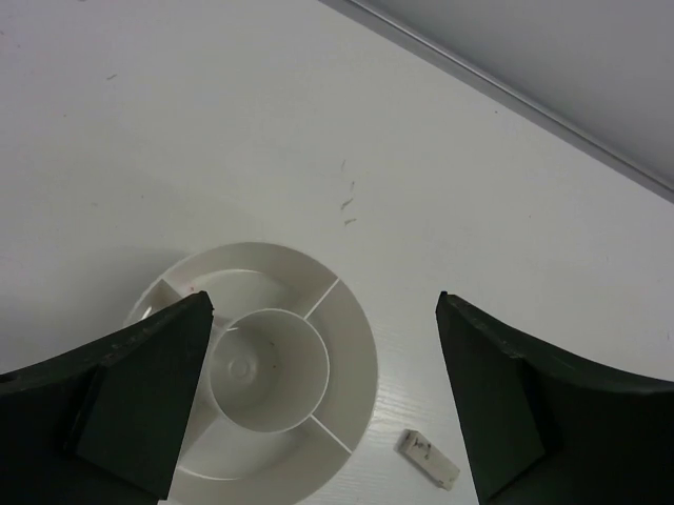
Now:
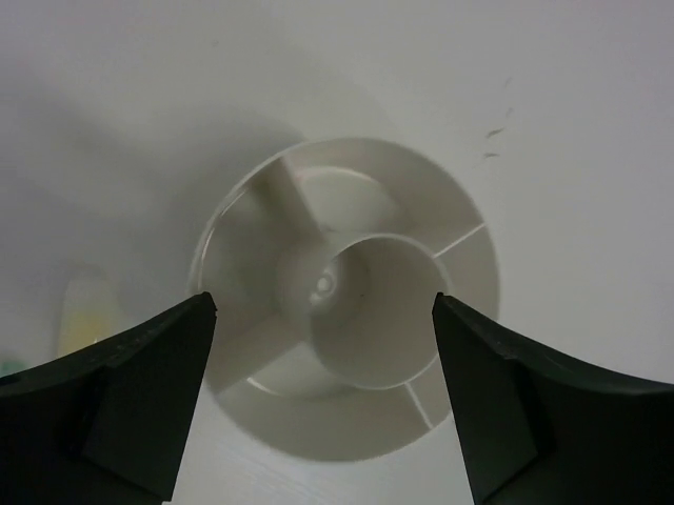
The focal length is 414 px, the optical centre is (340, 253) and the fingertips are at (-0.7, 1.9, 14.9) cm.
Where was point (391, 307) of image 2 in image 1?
[295, 367]
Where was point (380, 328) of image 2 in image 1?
[291, 386]
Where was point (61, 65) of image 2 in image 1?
out of view
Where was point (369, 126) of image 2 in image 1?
[242, 231]
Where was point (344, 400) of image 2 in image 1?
[286, 461]
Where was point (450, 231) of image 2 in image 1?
[318, 293]
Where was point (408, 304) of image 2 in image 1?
[303, 360]
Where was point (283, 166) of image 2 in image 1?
[167, 284]
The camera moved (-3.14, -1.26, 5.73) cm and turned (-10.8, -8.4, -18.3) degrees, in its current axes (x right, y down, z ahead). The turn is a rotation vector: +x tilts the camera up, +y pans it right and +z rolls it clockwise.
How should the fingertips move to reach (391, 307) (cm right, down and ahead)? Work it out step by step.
Same point in image 1: (295, 367)
Lens distortion: small
Corrected for the turn = (295, 367) rotated by (10.8, 8.4, 18.3) degrees = (335, 277)
Parallax in x = 335 - 391 = -56 px
Pixels from centre = 335 - 340 = -5 px
Depth = (focal length × move right - pixels from centre × move ahead) / parallax = (414 × (-3.14) - (-5) × 5.73) / (-56) = (-1299.96 - (-28.65)) / (-56) = -1271.31 / (-56) = 22.7 cm
Right of the camera = (x - centre x) × depth / focal length = (391 - 340) × 22.7 / 414 = 2.8 cm
Down from the camera = (y - centre y) × depth / focal length = (307 - 253) × 22.7 / 414 = 3.0 cm
Offset = (right, down, depth) - fingertips = (2.8, 3.0, 22.7) - (-0.7, 1.9, 14.9) = (3.5, 1.1, 7.8) cm
Between the fingers? no
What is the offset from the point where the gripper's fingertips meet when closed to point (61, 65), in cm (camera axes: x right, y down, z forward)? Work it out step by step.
Same point in image 1: out of view, so can't triangulate
Depth by eye ≈ 22.6 cm
Right of the camera ≈ -15.4 cm
Down from the camera ≈ -10.4 cm
Offset = (right, down, depth) - fingertips = (-15.4, -10.4, 22.6) - (-0.7, 1.9, 14.9) = (-14.7, -12.3, 7.7) cm
Between the fingers? no
